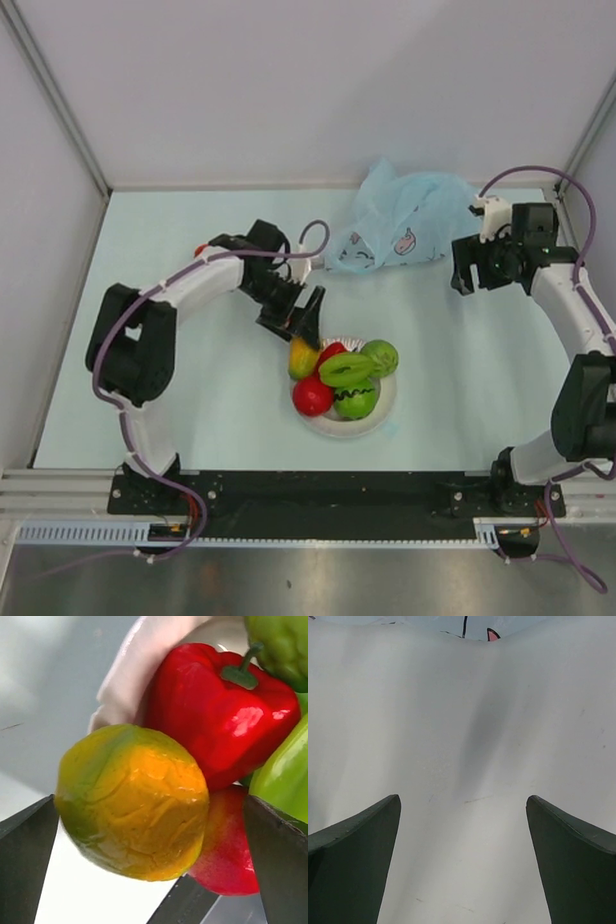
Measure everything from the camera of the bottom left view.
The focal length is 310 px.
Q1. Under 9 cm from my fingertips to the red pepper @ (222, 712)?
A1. yep

